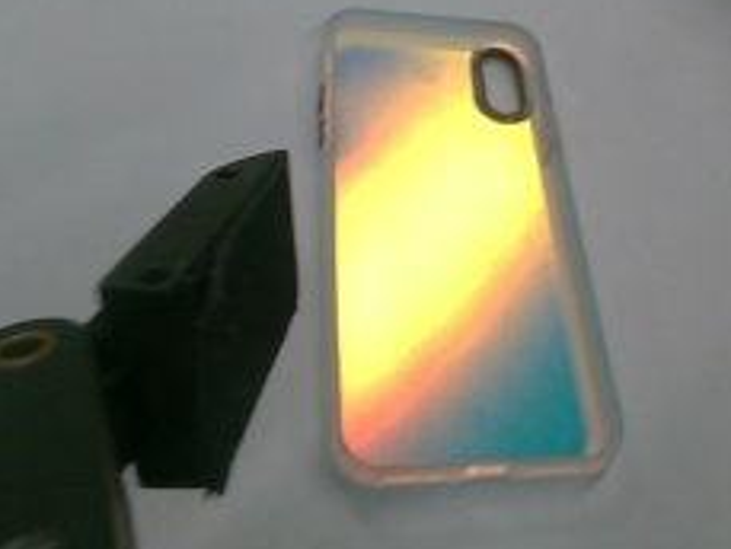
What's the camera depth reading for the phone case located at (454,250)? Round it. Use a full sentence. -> In camera coordinates, the phone case located at (454,250) has a depth of 20 centimetres.
